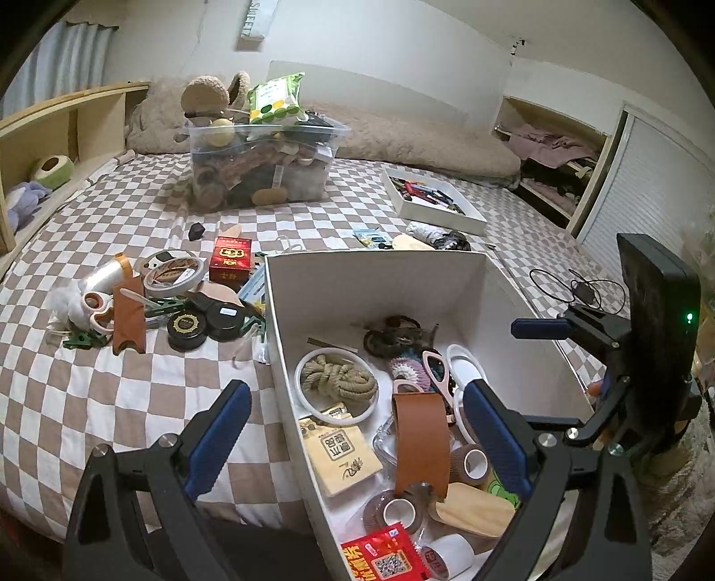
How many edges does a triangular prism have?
Nine edges
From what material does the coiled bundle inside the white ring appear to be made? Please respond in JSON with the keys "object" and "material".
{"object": "coiled bundle", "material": "rope fibre"}
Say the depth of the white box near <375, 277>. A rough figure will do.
283 mm
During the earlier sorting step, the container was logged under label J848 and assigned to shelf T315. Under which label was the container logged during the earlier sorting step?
The container was logged under label J848.
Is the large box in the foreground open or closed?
The large box in the foreground is open.
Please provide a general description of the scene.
The photograph shows a bed covered with a checked cloth, on which assorted small items are scattered beside an open box of similar goods. A transparent container filled with various objects and a shallow box of pens or similar items stand farther back. Black gripper parts with blue pads are visible in the foreground.
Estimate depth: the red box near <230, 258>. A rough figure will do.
344 mm
